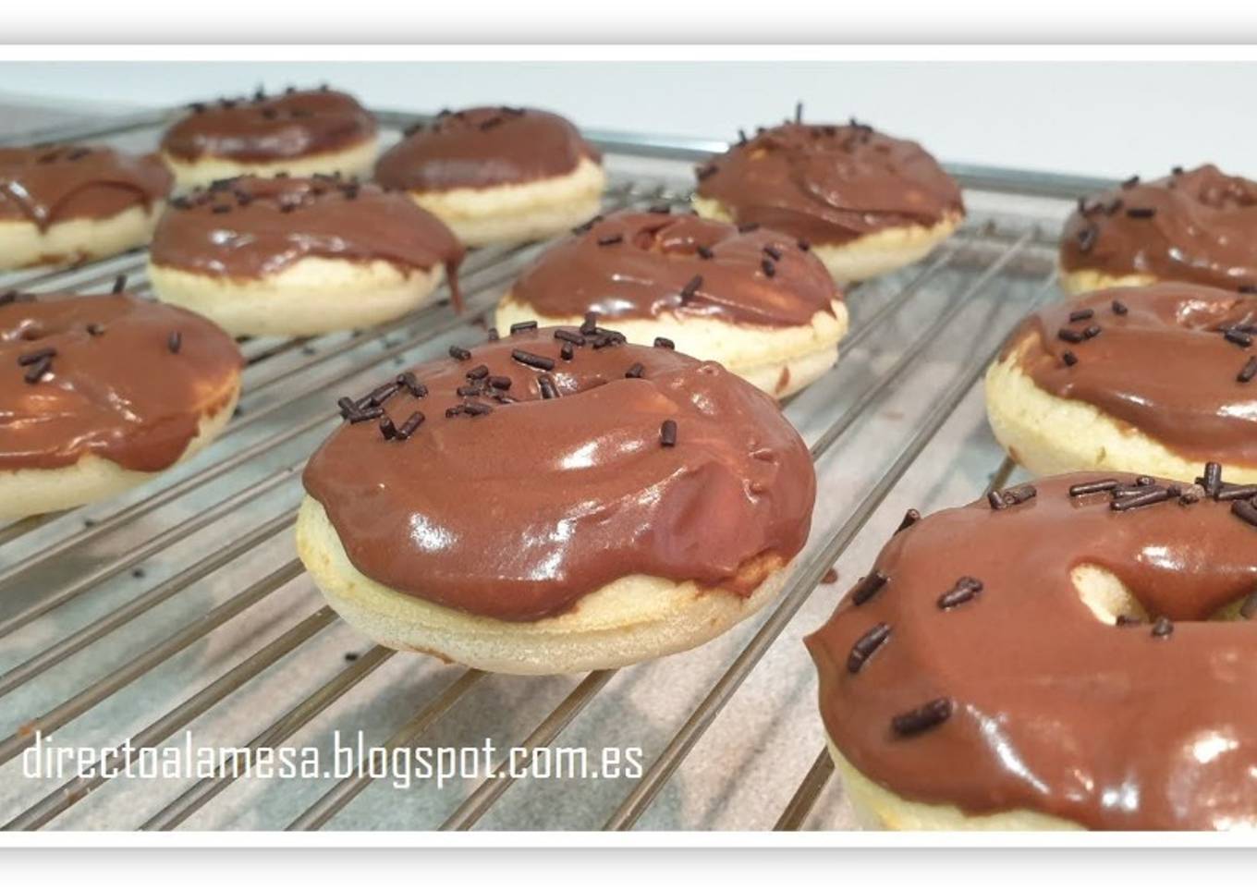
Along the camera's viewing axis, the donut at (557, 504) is 26.7 centimetres out.
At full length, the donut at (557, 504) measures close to 7.3 centimetres.
